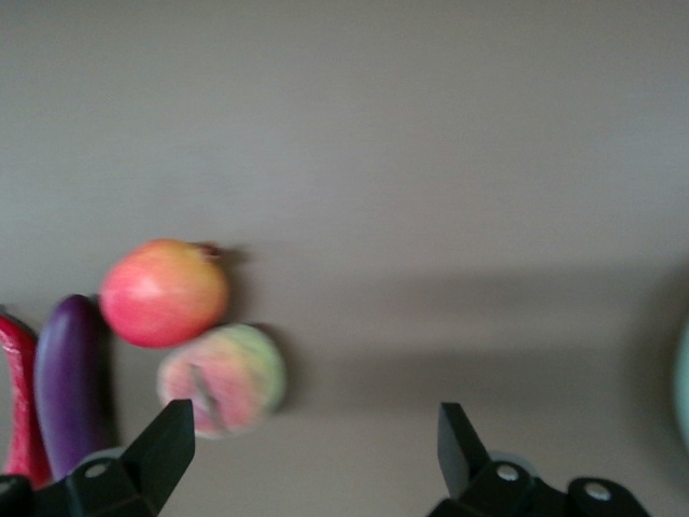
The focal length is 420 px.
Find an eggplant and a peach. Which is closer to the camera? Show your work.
Eggplant: pixel (70, 371), depth ≈ 31.3 cm
Peach: pixel (221, 380), depth ≈ 27.8 cm
Compare the depths: 27.8 < 31.3
Closer to the camera: peach
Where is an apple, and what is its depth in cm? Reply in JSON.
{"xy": [164, 292], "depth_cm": 26.3}
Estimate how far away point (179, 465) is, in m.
0.14
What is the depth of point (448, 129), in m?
0.30
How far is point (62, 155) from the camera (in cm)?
33.7
